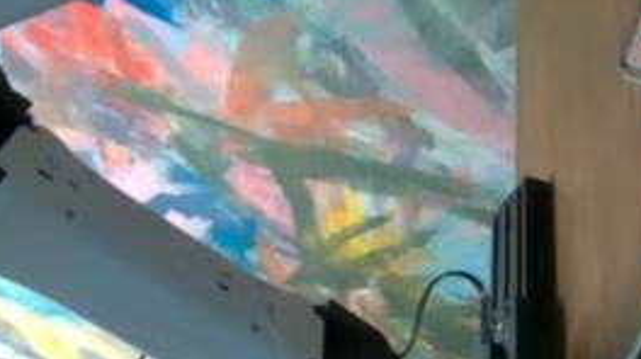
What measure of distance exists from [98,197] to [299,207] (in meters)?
0.92

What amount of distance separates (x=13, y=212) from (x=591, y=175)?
1.159 feet

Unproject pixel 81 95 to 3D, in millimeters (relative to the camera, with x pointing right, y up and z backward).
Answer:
(-347, 125, -1188)

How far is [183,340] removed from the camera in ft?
1.33

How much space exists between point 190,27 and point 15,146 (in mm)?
689

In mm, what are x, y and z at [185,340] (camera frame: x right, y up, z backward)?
(-65, -80, -404)

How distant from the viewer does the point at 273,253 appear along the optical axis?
4.727ft

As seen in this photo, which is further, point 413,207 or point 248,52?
point 413,207

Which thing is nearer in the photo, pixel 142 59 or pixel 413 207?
pixel 142 59

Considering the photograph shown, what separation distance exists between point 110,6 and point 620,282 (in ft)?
2.60

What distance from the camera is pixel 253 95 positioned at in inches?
44.14

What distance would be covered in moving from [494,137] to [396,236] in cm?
30.6

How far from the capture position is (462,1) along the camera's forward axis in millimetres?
920

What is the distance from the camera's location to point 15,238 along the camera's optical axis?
374 mm

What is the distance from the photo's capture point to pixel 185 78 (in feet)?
3.67

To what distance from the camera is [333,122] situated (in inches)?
44.58

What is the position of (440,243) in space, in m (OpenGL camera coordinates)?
(0.205, -0.107, -1.324)

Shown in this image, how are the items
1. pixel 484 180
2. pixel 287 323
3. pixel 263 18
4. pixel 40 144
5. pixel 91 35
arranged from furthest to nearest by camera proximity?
pixel 484 180, pixel 91 35, pixel 263 18, pixel 287 323, pixel 40 144

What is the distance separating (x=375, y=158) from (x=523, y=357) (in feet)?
2.31

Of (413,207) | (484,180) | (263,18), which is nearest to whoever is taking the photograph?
(263,18)

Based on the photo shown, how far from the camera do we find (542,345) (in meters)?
0.50

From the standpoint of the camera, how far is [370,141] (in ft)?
3.78

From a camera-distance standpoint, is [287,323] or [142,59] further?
[142,59]
